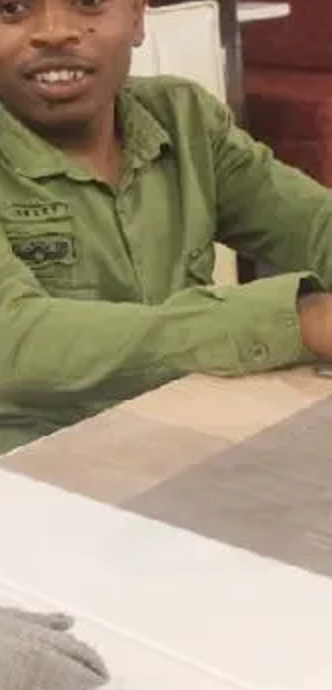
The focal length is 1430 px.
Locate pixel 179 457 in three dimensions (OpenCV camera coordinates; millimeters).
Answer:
(8, 68, 892)

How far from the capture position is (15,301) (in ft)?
3.54

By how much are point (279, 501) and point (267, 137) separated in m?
3.48

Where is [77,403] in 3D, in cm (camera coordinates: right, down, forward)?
(-7, 5, 114)

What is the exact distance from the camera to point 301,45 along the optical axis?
15.3 ft

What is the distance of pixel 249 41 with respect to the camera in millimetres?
4735

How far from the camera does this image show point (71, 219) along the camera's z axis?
129 cm

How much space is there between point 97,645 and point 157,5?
1.25 metres

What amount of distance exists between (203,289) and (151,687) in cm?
49

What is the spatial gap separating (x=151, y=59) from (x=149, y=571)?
1069 mm

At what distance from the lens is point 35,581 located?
73cm

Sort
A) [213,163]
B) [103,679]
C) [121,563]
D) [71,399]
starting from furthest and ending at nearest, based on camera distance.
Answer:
1. [213,163]
2. [71,399]
3. [121,563]
4. [103,679]

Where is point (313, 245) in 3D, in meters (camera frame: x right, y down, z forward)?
(0.14, -0.10, 1.40)

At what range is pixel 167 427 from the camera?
95cm

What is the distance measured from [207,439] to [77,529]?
0.16 m

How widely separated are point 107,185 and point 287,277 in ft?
0.94

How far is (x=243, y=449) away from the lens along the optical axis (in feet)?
2.96

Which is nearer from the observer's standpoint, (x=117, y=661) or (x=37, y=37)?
(x=117, y=661)

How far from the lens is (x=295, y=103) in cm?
410

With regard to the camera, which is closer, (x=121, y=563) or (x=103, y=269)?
(x=121, y=563)

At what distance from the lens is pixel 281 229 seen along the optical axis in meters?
1.44

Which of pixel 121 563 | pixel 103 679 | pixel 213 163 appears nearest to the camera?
pixel 103 679
